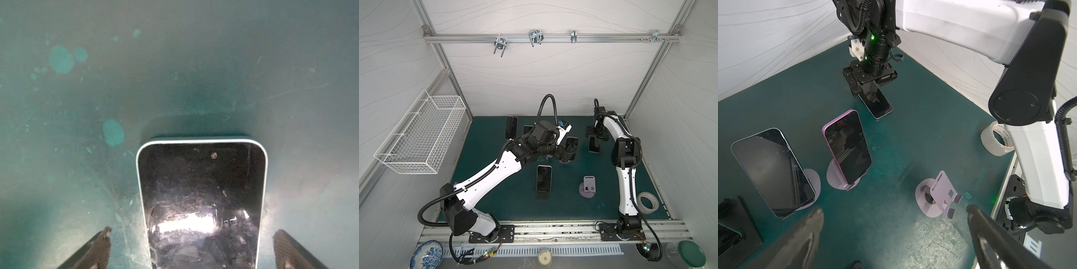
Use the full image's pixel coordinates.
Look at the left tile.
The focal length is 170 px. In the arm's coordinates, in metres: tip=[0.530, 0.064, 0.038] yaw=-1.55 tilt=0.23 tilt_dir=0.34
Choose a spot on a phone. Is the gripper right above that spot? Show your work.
Phone: at (201, 207)
Going straight down, the gripper lands at: (191, 228)
Offset right in the image ≈ 0.006 m
Offset up in the image ≈ 0.014 m
Image right, in the arm's axes = (cos(yaw), sin(yaw)) = (cos(-1.55), sin(-1.55)) = (0.021, -1.000)
Image up, in the arm's axes = (-sin(yaw), cos(yaw)) = (1.000, 0.021)
Move = offset right × image right + offset up × image up = 0.006 × (0.021, -1.000) + 0.014 × (1.000, 0.021) = (0.014, -0.006) m
New position = tip + move = (0.530, 0.064) + (0.014, -0.006) = (0.544, 0.058) m
Length of the move = √(0.014² + (-0.006)²) = 0.015 m
Lined up (within 0.02 m)? 0.015 < 0.02, so yes
